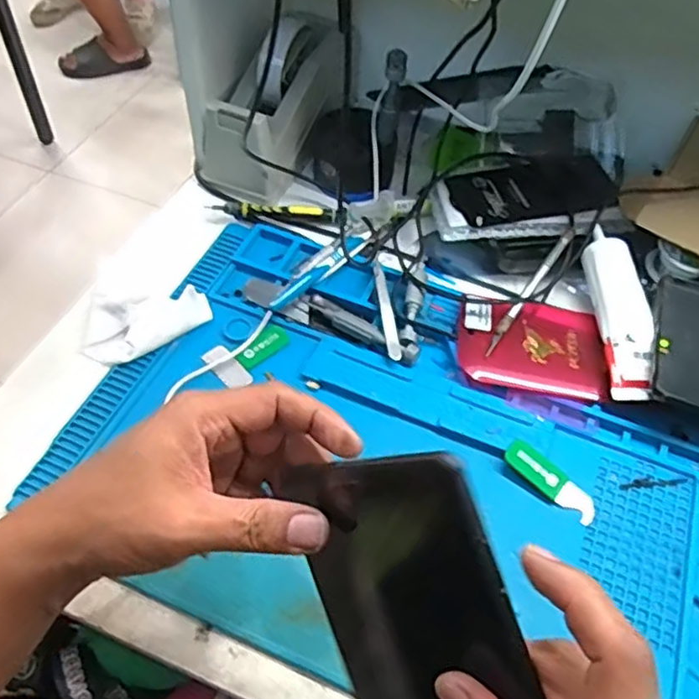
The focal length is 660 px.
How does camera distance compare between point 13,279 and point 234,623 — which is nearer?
point 234,623

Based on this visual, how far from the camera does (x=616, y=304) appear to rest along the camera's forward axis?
0.52 m

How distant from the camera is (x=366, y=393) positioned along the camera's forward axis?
1.656 ft

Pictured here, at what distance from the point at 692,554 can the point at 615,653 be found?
10.29 inches

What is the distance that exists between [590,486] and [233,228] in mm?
375

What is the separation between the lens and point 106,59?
1993mm

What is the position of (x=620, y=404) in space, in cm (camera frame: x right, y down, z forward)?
(20.1, 4.0, 49.5)

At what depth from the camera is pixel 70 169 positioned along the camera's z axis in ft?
6.07

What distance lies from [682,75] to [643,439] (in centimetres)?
35.1

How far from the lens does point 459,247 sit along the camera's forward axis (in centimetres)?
60.8

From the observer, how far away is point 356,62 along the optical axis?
65.8 cm

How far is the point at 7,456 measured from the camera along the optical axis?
1.573 feet

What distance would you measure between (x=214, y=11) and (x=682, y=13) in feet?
1.35

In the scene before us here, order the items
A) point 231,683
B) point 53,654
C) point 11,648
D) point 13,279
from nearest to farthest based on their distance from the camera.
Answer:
point 11,648 → point 231,683 → point 53,654 → point 13,279

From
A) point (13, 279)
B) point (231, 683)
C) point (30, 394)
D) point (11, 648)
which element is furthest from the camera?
point (13, 279)

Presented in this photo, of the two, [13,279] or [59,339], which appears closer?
[59,339]

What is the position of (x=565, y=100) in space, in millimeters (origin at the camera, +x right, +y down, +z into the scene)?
(209, -241, 642)

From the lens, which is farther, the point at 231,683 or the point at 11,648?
the point at 231,683

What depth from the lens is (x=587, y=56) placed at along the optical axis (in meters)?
0.62

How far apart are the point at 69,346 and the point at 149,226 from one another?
0.13 m

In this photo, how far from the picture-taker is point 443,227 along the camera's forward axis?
585 mm

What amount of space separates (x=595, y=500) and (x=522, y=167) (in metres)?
0.33

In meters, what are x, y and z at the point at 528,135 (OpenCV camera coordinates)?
(0.178, -0.213, 0.661)
